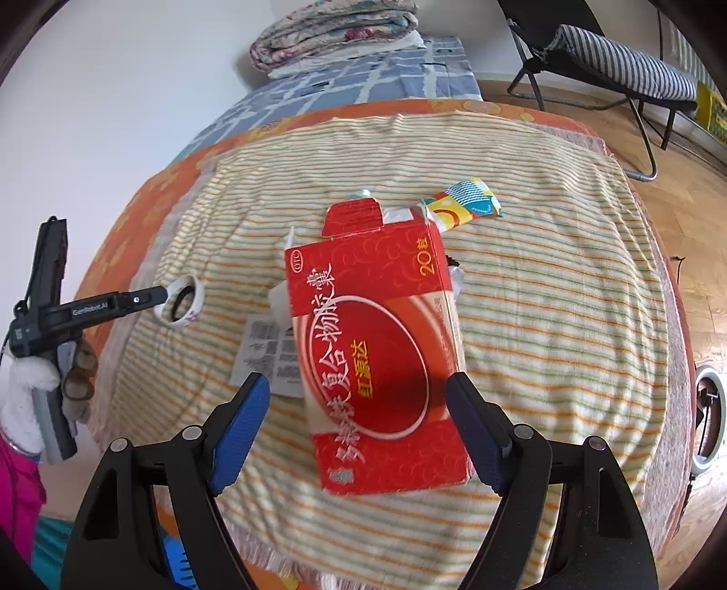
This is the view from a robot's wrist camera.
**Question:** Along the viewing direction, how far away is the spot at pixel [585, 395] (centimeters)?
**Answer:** It's about 12.2 cm away.

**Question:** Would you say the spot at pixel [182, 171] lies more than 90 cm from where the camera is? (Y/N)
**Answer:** N

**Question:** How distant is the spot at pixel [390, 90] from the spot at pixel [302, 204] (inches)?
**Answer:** My estimate is 16.7 in.

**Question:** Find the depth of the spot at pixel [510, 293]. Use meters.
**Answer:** It's about 0.170 m away.

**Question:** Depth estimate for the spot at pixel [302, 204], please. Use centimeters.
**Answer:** Roughly 26.5 cm.

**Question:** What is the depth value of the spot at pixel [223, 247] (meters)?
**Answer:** Approximately 0.267 m.

